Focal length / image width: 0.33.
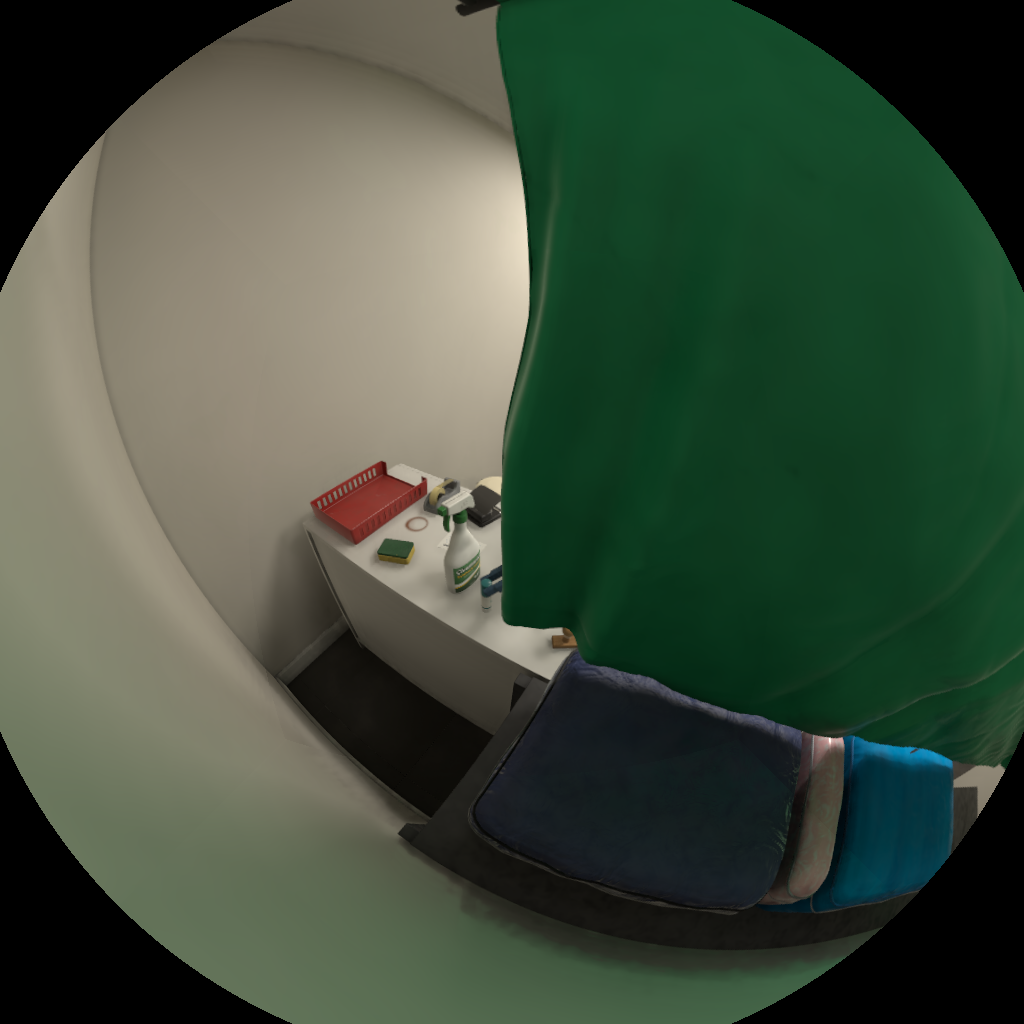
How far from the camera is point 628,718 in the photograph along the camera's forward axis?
1.214 ft

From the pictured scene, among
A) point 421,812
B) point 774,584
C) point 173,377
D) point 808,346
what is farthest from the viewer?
point 421,812

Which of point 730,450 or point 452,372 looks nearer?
point 730,450

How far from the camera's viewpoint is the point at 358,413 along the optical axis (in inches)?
48.43

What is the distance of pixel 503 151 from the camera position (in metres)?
1.097

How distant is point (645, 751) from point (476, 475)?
202.9 cm

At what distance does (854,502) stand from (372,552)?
40.37 inches

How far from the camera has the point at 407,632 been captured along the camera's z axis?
3.188 ft

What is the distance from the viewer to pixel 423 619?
842 mm

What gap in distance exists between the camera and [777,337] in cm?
16.1

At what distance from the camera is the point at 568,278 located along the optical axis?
0.203 meters

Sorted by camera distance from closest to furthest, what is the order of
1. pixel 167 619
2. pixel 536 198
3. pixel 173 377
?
pixel 536 198, pixel 167 619, pixel 173 377

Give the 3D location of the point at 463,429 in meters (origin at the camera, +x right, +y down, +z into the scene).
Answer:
(-0.285, -0.485, 1.921)

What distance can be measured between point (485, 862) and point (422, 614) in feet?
2.007

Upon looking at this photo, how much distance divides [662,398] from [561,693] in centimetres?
38.3

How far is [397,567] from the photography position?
2.899 feet

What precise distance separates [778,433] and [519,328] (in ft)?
7.118

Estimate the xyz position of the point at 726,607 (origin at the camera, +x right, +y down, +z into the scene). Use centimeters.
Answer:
(22.3, 9.9, 29.0)

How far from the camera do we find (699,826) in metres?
0.230

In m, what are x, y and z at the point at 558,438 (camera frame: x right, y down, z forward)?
(0.042, -0.067, 0.298)

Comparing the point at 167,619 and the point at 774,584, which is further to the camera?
the point at 167,619

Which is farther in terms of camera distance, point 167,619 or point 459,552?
point 459,552

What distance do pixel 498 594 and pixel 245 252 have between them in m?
1.263
